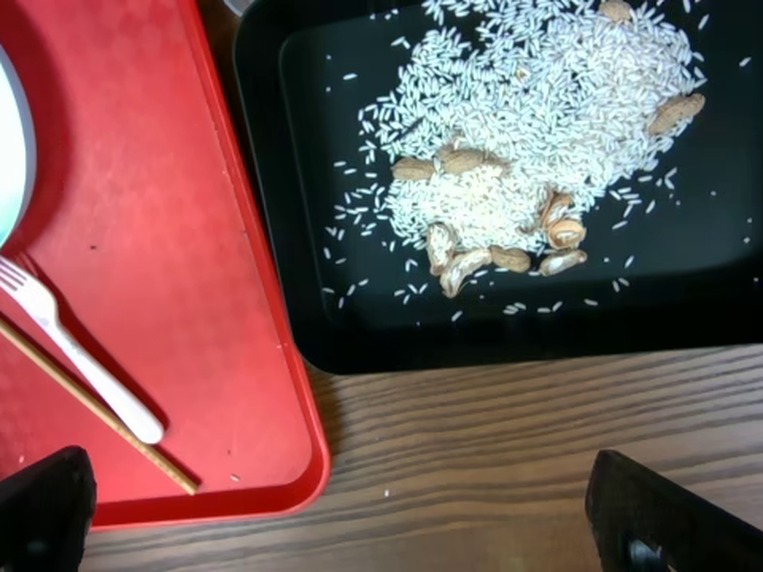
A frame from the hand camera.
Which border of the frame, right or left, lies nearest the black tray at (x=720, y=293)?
Right.
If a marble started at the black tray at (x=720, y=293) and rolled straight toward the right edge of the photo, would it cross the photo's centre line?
No.
